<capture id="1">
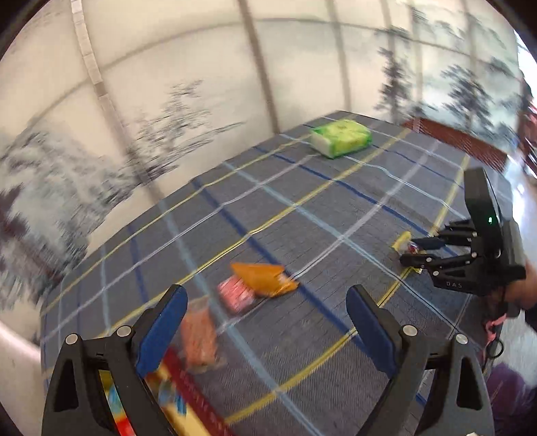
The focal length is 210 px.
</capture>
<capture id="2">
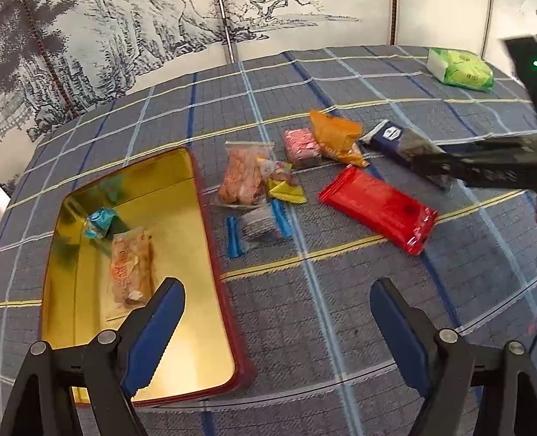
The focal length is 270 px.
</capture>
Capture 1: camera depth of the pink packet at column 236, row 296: 0.246 meters.
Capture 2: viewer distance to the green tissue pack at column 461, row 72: 0.368 meters.
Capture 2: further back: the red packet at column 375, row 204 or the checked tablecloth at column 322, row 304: The red packet.
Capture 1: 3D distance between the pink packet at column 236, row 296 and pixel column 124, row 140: 0.548 meters.
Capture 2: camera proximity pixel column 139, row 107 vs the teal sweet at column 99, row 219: The teal sweet at column 99, row 219.
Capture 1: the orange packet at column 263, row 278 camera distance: 0.242 meters.
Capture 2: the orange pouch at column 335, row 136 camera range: 0.274 meters.
